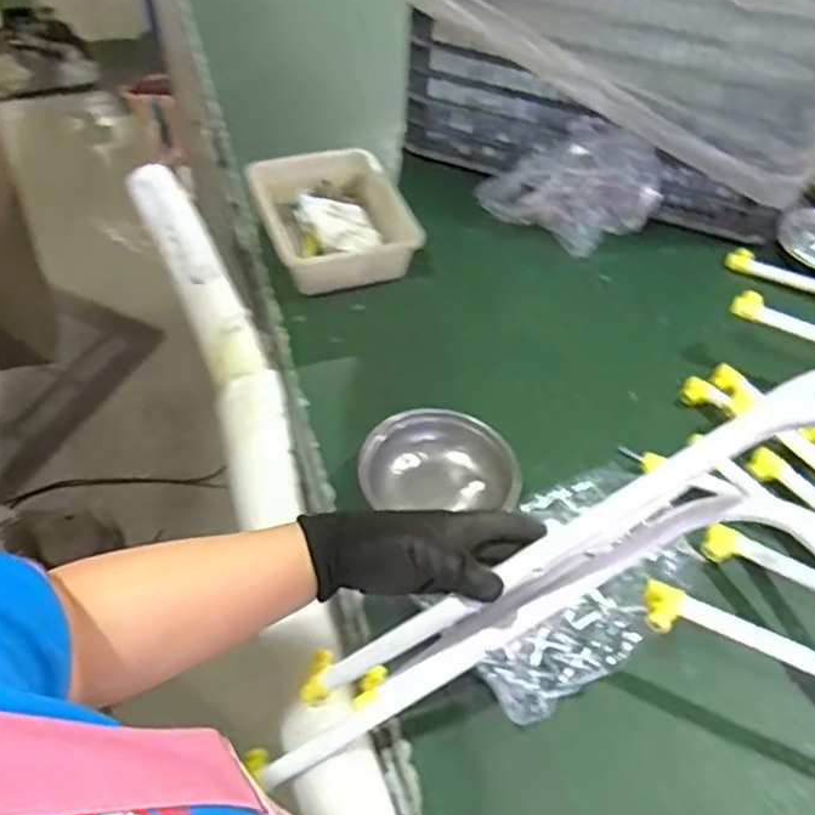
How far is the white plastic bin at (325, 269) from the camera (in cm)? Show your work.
Edge pixels: (266, 233), (407, 203)
Physical span ≈ 19.2 cm
Apparent span = √((407 − 266)² + (233 − 203)²) = 144 px
Focal length ≈ 740 px
Depth = focal length × physical span ÷ apparent span = 740 × 19.2 ÷ 144 = 98.7 cm
